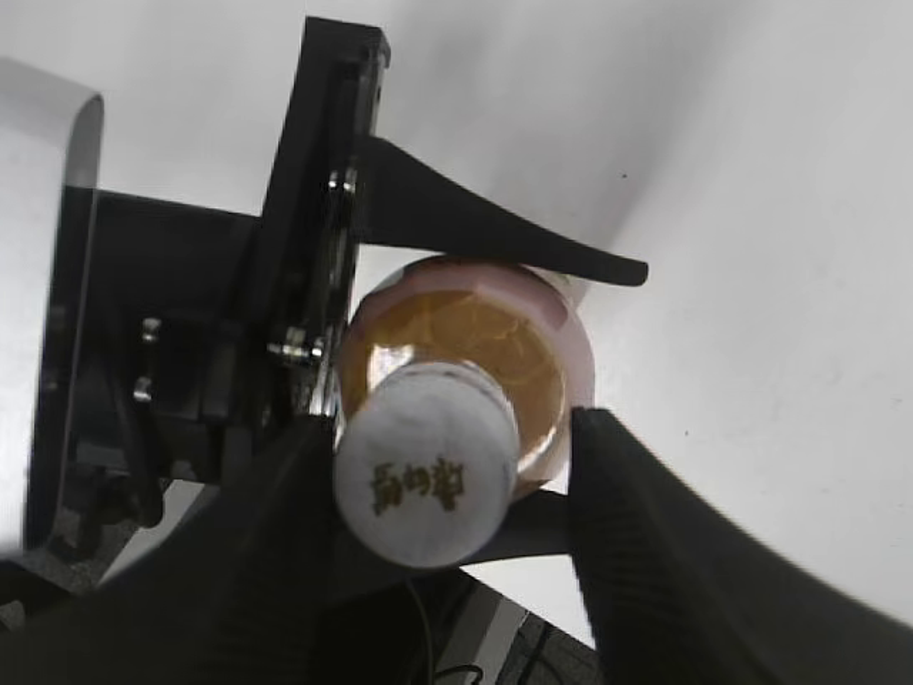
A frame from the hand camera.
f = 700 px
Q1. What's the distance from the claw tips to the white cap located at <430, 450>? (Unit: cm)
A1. Approximately 1.5 centimetres

